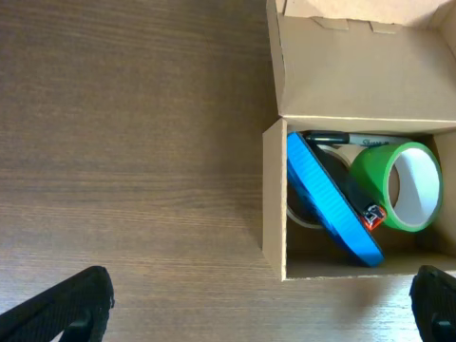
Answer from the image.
The lateral shift required before the jaws line up with the green tape roll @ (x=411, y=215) is 15.6 centimetres right.
The axial distance from the jaws to the green tape roll is 20.4 centimetres.
